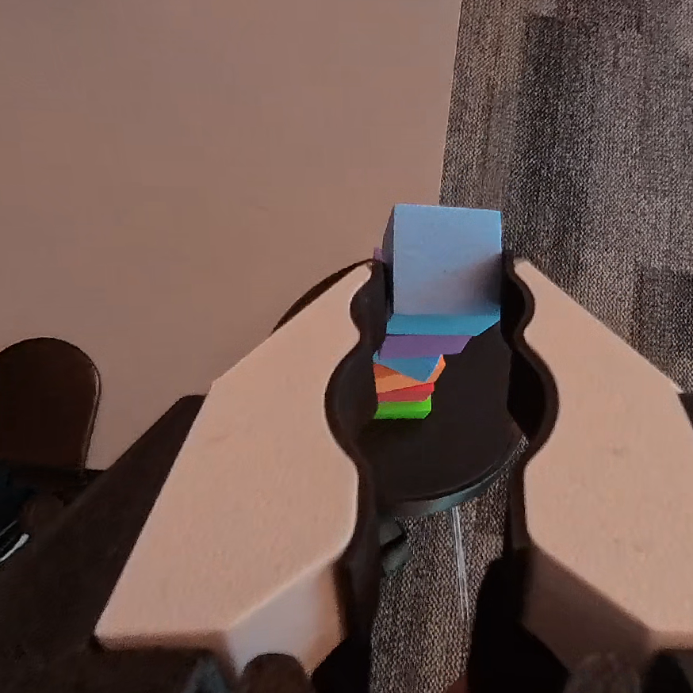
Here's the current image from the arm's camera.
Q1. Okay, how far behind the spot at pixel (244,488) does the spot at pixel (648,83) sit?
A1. ~43.2 inches

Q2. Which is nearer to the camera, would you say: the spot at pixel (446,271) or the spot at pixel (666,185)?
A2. The spot at pixel (446,271)

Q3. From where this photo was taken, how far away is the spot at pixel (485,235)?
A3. ~5.6 inches

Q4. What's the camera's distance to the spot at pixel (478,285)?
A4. ~5.5 inches

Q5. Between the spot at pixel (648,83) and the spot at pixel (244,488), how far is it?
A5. ~54.0 inches

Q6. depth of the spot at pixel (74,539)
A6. ~3.1 inches

